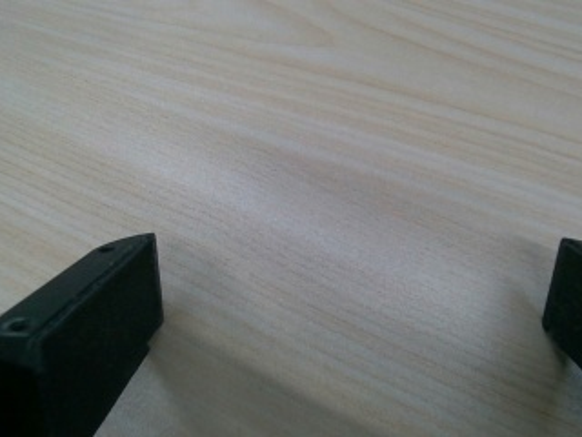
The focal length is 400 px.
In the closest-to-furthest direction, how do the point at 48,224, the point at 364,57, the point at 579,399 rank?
the point at 579,399 < the point at 48,224 < the point at 364,57

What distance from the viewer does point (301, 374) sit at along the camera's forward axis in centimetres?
9.2

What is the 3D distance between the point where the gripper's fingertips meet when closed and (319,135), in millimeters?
33

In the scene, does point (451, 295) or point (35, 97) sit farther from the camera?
point (35, 97)

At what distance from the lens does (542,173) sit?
0.360 ft

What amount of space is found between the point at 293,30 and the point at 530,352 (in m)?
0.124

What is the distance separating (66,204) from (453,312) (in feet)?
0.358

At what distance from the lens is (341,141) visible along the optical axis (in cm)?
11.9

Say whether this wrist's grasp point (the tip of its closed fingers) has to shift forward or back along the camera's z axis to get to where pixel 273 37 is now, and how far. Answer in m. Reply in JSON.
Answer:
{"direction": "forward", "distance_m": 0.028}

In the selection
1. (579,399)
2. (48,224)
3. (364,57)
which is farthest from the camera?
(364,57)

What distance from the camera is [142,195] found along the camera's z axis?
115mm

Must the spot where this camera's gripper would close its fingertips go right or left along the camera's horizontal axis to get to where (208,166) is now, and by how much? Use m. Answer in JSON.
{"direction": "left", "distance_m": 0.039}

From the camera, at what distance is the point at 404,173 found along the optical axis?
11.3 cm

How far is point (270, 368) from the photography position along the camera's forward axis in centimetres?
9.3

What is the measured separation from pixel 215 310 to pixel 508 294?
0.073 m

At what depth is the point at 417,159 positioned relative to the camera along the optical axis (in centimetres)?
11.4

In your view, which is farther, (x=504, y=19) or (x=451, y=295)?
(x=504, y=19)

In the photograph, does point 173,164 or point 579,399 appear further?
point 173,164

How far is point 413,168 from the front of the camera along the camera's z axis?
0.371 feet

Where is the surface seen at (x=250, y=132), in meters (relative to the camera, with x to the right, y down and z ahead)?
(-0.012, -0.027, 0.123)

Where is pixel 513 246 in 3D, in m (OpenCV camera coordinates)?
(0.059, 0.007, 0.101)

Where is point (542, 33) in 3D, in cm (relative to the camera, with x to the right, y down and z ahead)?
(8.9, -6.5, 13.3)

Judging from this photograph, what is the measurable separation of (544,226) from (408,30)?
3.23 inches

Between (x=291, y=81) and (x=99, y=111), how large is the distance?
6.3 cm

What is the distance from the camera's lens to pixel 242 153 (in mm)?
119

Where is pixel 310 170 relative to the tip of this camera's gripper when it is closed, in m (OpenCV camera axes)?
(-0.009, -0.020, 0.003)

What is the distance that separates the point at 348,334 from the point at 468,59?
0.330 ft
